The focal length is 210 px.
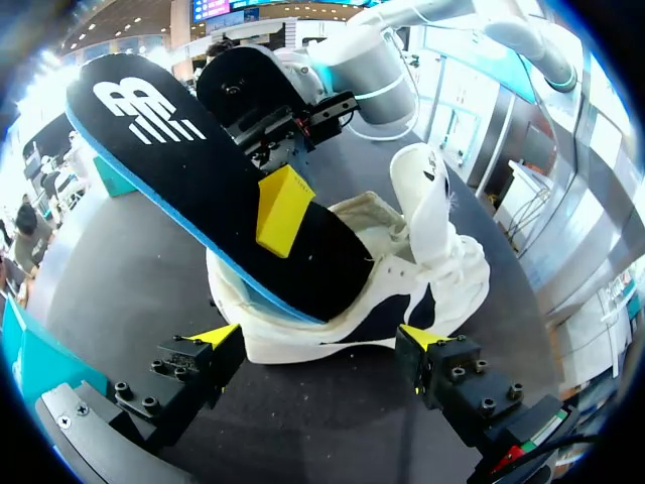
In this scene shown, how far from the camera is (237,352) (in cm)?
9.4

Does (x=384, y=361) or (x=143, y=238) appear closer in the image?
(x=384, y=361)

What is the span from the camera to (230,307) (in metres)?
0.122

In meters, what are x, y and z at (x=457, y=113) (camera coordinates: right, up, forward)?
(1.978, 1.940, 2.168)

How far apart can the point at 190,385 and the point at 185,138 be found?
0.295ft

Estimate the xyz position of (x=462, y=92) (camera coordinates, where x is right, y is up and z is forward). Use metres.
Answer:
(2.289, 2.508, 2.179)

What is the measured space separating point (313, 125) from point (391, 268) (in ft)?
0.364

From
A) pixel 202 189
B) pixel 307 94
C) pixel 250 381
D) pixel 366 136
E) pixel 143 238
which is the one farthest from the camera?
pixel 366 136

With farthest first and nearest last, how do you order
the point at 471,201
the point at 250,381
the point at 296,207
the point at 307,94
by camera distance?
the point at 471,201, the point at 307,94, the point at 250,381, the point at 296,207

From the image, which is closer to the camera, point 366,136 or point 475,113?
point 366,136

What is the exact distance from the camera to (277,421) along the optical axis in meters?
0.140

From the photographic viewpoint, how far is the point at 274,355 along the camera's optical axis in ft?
0.541

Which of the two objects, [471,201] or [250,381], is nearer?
[250,381]

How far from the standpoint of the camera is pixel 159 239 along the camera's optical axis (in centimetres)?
27.3

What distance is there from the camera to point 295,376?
6.73 inches

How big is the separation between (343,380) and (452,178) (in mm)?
478

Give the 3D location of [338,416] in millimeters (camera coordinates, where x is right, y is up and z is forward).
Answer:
(16, -151, 145)

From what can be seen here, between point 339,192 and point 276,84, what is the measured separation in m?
0.245

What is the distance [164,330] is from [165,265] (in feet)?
0.322

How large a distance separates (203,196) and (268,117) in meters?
0.101

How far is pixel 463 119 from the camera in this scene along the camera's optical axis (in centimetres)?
208.6

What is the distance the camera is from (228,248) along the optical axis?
77 millimetres

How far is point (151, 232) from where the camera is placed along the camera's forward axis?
28.3 cm
